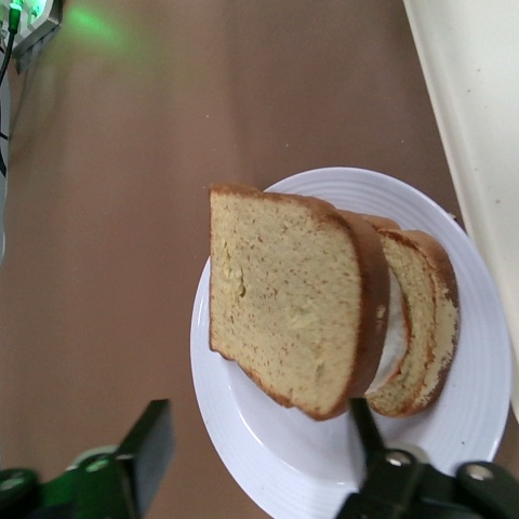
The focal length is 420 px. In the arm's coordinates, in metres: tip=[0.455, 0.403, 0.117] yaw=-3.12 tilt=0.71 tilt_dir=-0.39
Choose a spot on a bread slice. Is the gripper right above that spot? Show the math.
Bread slice: at (300, 280)
Going straight down, the gripper lands at: (321, 396)
Error right in the image ≈ -0.008 m
Error up in the image ≈ 0.056 m
Image right, in the arm's axes = (cos(yaw), sin(yaw)) = (cos(-3.12), sin(-3.12)) = (-1.000, -0.022)
Image up, in the arm's axes = (-sin(yaw), cos(yaw)) = (0.022, -1.000)
Move = error right * image right + error up * image up = -0.008 * (-1.000, -0.022) + 0.056 * (0.022, -1.000) = (0.009, -0.056) m
New position = tip + move = (0.455, 0.403) + (0.009, -0.056) = (0.464, 0.347) m
Distance to move = sqrt(0.009^2 + (-0.056)^2) = 0.057 m
Lined up (within 0.02 m)? 0.057 >= 0.02, so no
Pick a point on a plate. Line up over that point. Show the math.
Plate: at (292, 462)
Going straight down, the gripper lands at: (321, 396)
Error right in the image ≈ -0.056 m
Error up in the image ≈ -0.053 m
Image right, in the arm's axes = (cos(yaw), sin(yaw)) = (cos(-3.12), sin(-3.12)) = (-1.000, -0.022)
Image up, in the arm's axes = (-sin(yaw), cos(yaw)) = (0.022, -1.000)
Move = error right * image right + error up * image up = -0.056 * (-1.000, -0.022) + (-0.053) * (0.022, -1.000) = (0.055, 0.054) m
New position = tip + move = (0.455, 0.403) + (0.055, 0.054) = (0.510, 0.457) m
Distance to move = sqrt(0.055^2 + 0.054^2) = 0.077 m
Lined up before the move (within 0.02 m)? 0.077 >= 0.02, so no
